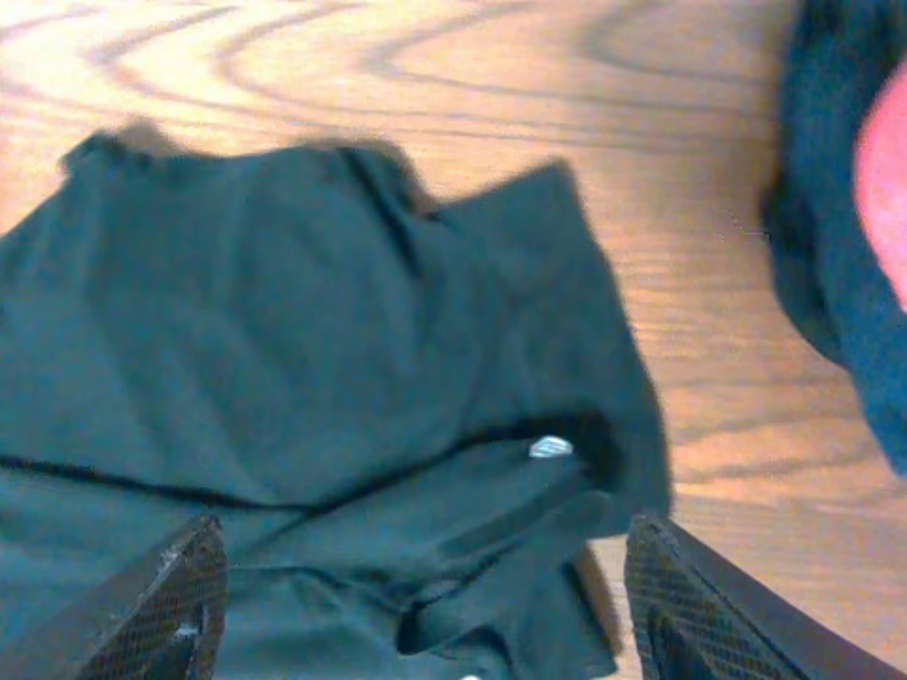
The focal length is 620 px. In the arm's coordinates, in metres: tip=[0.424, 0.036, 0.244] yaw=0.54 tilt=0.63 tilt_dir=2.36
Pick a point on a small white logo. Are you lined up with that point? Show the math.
Small white logo: at (550, 446)
Going straight down, the gripper lands at: (499, 485)
Offset right in the image ~ 0.026 m
Offset up in the image ~ 0.020 m
Image right, in the arm's axes = (cos(yaw), sin(yaw)) = (cos(0.54), sin(0.54)) = (0.858, 0.514)
Image up, in the arm's axes = (-sin(yaw), cos(yaw)) = (-0.514, 0.858)
Move = offset right * image right + offset up * image up = 0.026 * (0.858, 0.514) + 0.020 * (-0.514, 0.858) = (0.012, 0.031) m
Target = tip + move = (0.424, 0.036) + (0.012, 0.031) = (0.436, 0.067) m
Distance to move = sqrt(0.012**2 + 0.031**2) = 0.033 m
Lined up (within 0.02 m)? 0.033 >= 0.02, so no
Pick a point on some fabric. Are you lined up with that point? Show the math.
Fabric: at (252, 348)
Going straight down, the gripper lands at: (499, 485)
Offset right in the image ~ -0.151 m
Offset up in the image ~ 0.077 m
Image right, in the arm's axes = (cos(yaw), sin(yaw)) = (cos(0.54), sin(0.54)) = (0.858, 0.514)
Image up, in the arm's axes = (-sin(yaw), cos(yaw)) = (-0.514, 0.858)
Move = offset right * image right + offset up * image up = -0.151 * (0.858, 0.514) + 0.077 * (-0.514, 0.858) = (-0.169, -0.012) m
Target = tip + move = (0.424, 0.036) + (-0.169, -0.012) = (0.255, 0.024) m
Distance to move = sqrt((-0.169)**2 + (-0.012)**2) = 0.169 m
Lined up (within 0.02 m)? 0.169 >= 0.02, so no
